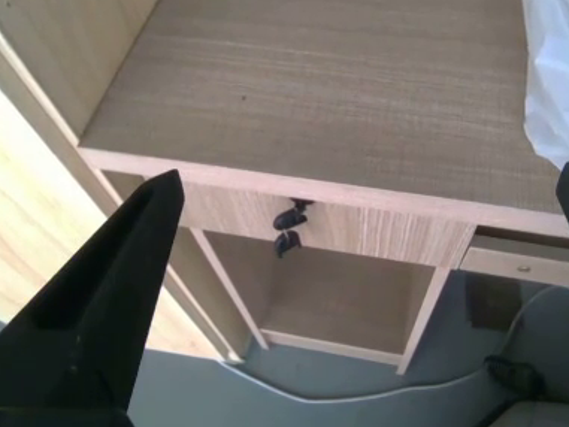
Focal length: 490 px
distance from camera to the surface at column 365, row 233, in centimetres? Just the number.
41.8
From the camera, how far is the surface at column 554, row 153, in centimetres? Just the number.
31.2
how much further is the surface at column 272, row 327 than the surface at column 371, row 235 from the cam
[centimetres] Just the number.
44.3
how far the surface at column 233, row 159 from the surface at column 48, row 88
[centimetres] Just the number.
13.1
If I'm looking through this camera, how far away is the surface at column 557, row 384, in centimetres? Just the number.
84.7
